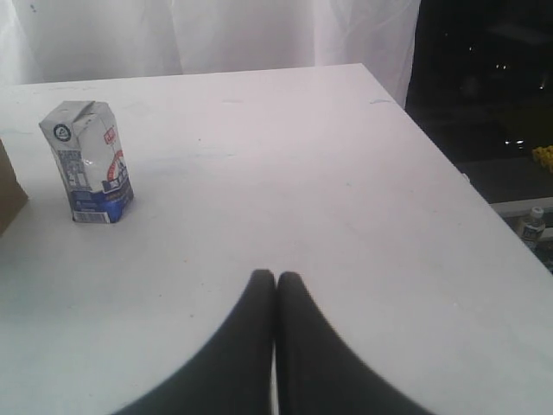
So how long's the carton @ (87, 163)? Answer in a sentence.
It comes to about 11cm.

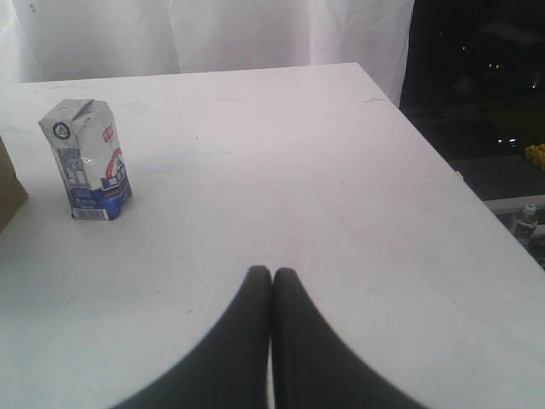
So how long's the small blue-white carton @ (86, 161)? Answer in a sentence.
It comes to about 11cm.

